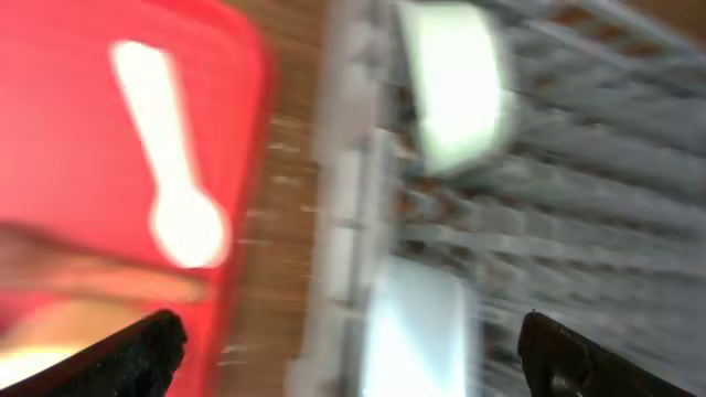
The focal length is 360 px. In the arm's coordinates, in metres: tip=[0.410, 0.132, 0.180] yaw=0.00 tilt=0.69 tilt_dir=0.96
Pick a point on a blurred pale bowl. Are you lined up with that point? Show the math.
Blurred pale bowl: pixel (416, 320)
Going straight down, the gripper lands at: (241, 272)
Error right in the picture ≈ 0.072 m
Error up in the picture ≈ -0.017 m
Picture right, in the arm's axes = (cos(yaw), sin(yaw)) = (cos(0.00), sin(0.00)) = (1.000, 0.000)
Picture up, in the arm's axes = (-sin(yaw), cos(yaw)) = (0.000, 1.000)
Move = error right · picture right + error up · picture up = 0.072 · (1.000, 0.000) + (-0.017) · (0.000, 1.000) = (0.072, -0.017) m
Target = tip + move = (0.410, 0.132) + (0.072, -0.017) = (0.482, 0.115) m
Length of the move = √(0.072² + (-0.017)²) = 0.074 m
Lined up (within 0.02 m)? 0.074 ≥ 0.02, so no
